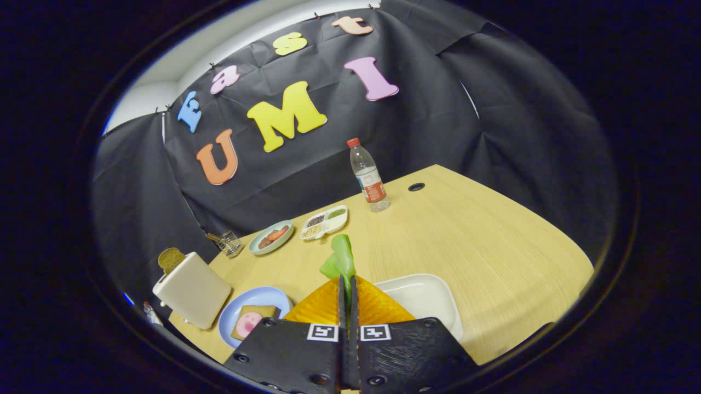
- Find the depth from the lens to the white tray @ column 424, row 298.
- 18.2 cm
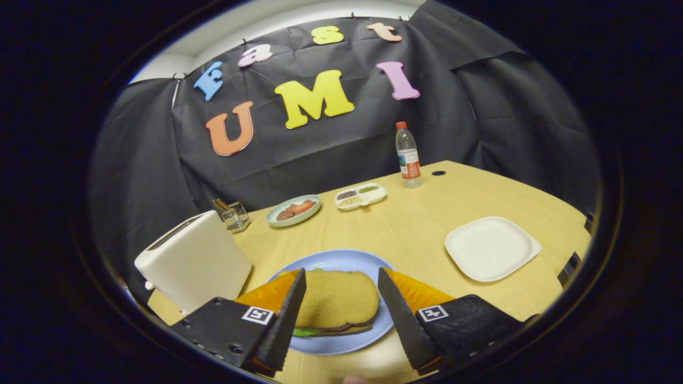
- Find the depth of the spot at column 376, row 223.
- 38.9 cm
